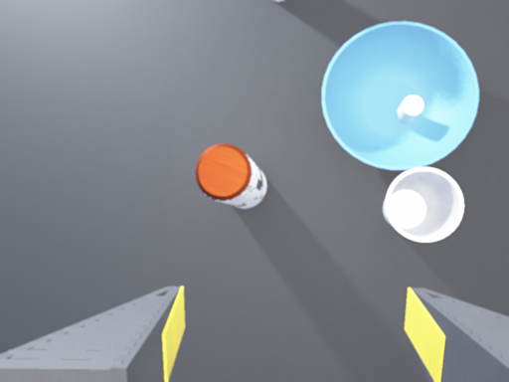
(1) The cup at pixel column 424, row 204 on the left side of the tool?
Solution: No.
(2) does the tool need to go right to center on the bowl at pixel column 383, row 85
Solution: Yes.
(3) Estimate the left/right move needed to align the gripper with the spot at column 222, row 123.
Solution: 5.8 cm left.
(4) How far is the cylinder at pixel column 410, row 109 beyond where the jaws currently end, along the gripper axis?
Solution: 37.2 cm.
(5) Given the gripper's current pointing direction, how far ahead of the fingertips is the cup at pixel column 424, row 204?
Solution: 37.5 cm.
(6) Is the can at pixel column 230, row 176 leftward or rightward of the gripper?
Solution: Left.
